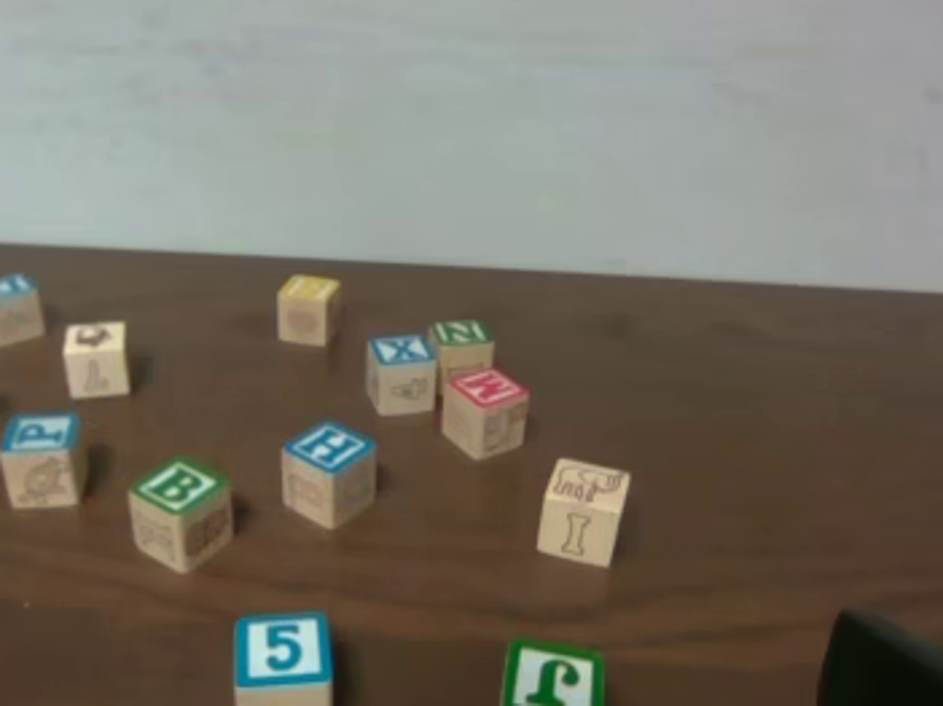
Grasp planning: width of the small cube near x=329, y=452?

Roughly 39 mm.

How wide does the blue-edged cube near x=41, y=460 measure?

I'd estimate 34 mm.

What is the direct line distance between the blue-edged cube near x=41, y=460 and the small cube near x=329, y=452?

It's about 121 mm.

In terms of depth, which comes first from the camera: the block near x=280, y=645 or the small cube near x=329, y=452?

The block is closer.

